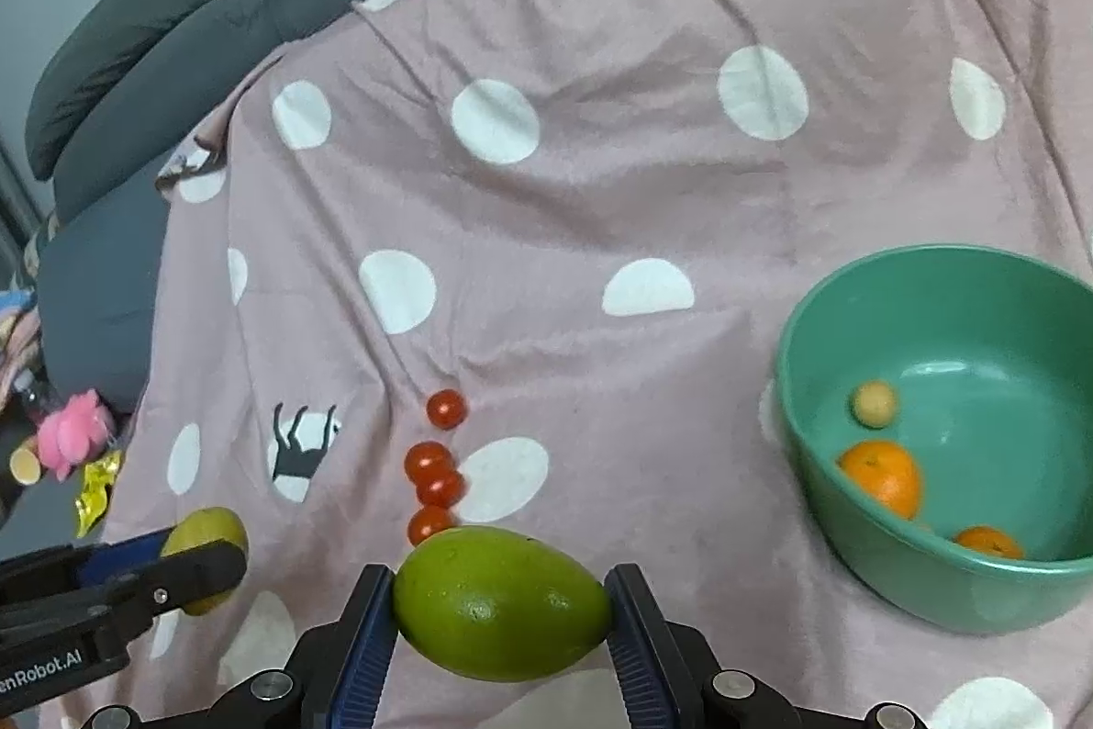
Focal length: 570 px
Horizontally, relative to the yellow-green fruit @ 208,525, is the green fruit @ 488,604 left or right in the picture?
right
Is the green fruit @ 488,604 too wide for fingers limited to a 11 cm opening?
no
Suppose the yellow-green fruit @ 208,525 doesn't move. Would the green fruit @ 488,604 have to travel farther from the camera or closer to the camera to reach it?
farther
